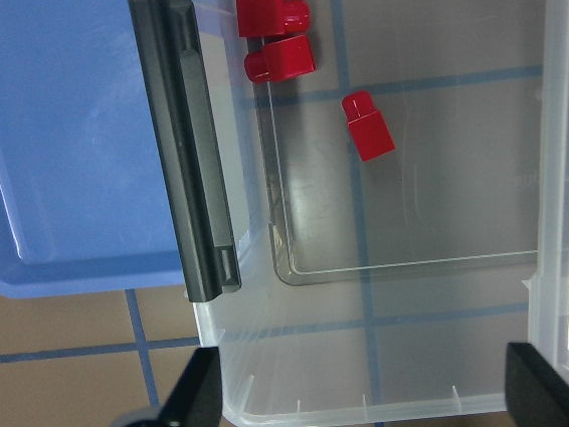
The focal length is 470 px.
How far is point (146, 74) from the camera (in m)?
0.256
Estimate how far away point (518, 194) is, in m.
0.454
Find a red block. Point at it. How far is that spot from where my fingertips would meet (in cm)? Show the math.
Where the fingertips would meet: at (360, 354), depth ≈ 16.0 cm
Red block: at (367, 126), depth ≈ 39.8 cm
Forward = object depth - fingertip depth = 39.8 - 16.0 = 23.8 cm
Right of the fingertips ≈ 2.4 cm
Down from the fingertips ≈ -11.0 cm
Distance = √(forward² + right² + down²) = √(23.8² + 2.4² + (-11.0)²) = 26.3 cm
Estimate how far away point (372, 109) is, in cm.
40.0
